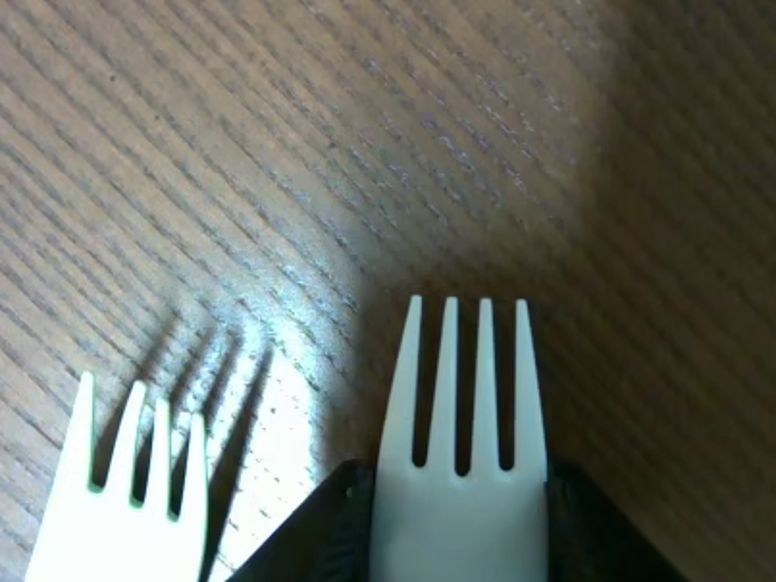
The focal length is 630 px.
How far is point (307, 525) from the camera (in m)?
0.072
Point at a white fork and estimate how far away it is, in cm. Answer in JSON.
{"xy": [114, 563], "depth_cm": 9.5}
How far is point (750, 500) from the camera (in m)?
0.096
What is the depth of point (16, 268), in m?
0.095
